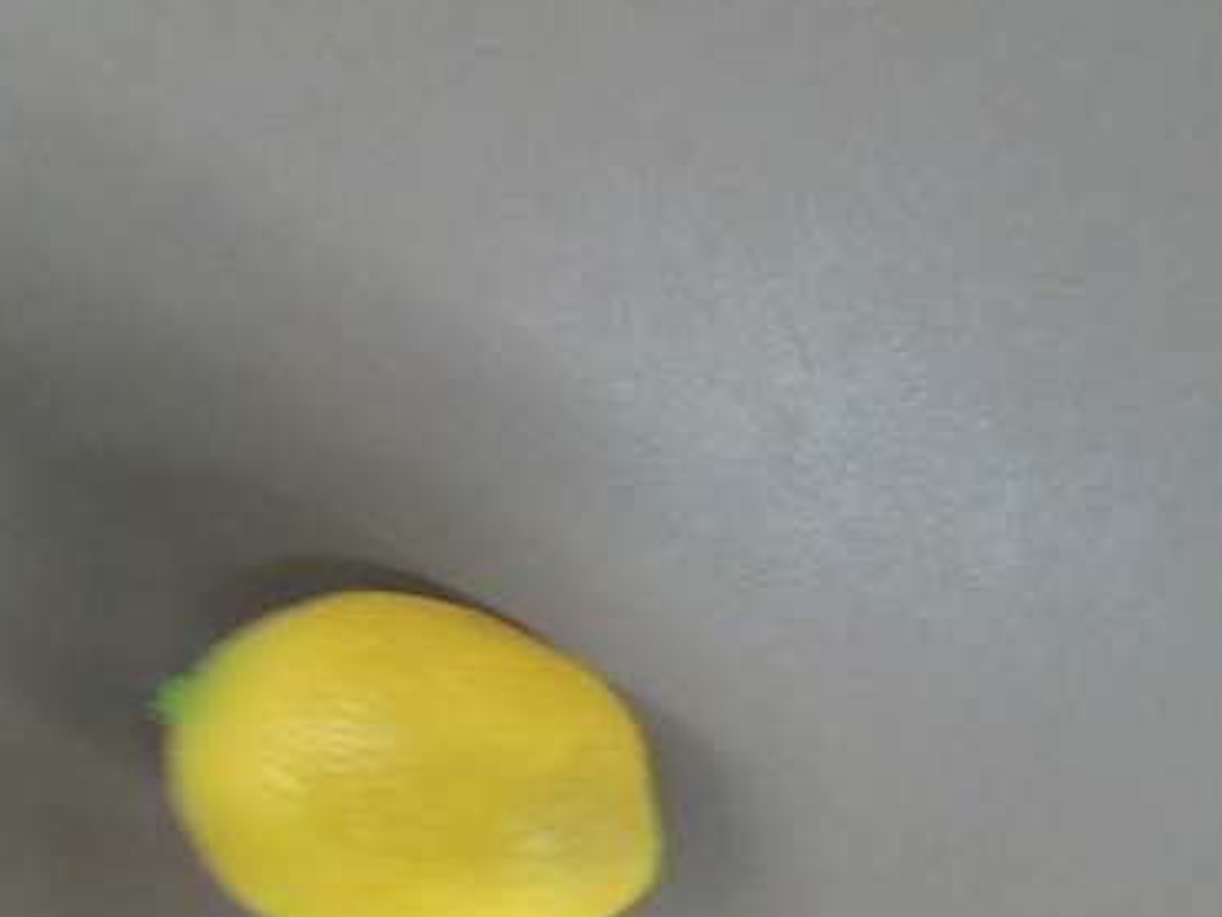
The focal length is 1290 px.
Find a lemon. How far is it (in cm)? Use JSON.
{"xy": [410, 785], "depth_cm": 20.4}
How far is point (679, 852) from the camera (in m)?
0.253
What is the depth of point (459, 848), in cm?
20.4
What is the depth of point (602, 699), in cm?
23.5
